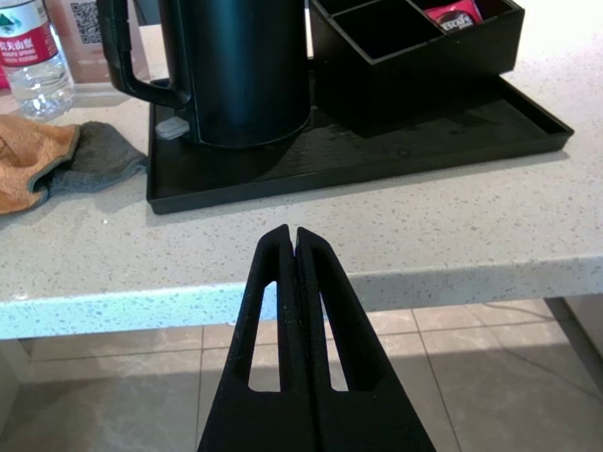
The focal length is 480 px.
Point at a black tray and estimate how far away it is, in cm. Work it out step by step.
Location: (490, 125)
Edge pixels: (150, 160), (568, 126)
Size in pixels = √((568 - 150)² + (160 - 126)²) = 419 px
Real size ≈ 37.2 cm
Depth = focal length · real size / size in pixels = 480 · 37.2 / 419 = 42.6 cm
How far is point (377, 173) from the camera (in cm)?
40.2
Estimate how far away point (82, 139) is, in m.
0.492
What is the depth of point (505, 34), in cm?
44.9
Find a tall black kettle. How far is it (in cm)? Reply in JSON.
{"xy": [236, 92], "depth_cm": 41.9}
